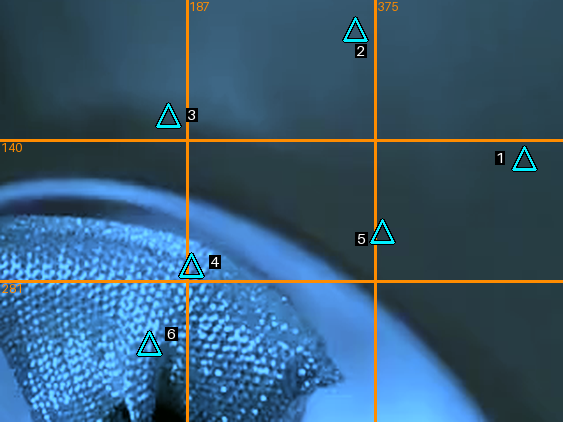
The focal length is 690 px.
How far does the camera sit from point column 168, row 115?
Maybe 15 cm.
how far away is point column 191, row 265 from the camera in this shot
Approximately 14 cm.
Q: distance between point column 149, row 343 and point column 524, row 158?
roughly 8 cm
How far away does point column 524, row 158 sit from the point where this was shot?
13 cm or so.
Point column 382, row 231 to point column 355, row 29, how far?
That's roughly 4 cm.
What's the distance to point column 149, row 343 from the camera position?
About 14 cm.
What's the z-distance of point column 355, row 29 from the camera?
It's 13 cm away.
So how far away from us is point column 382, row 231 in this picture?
Approximately 14 cm.
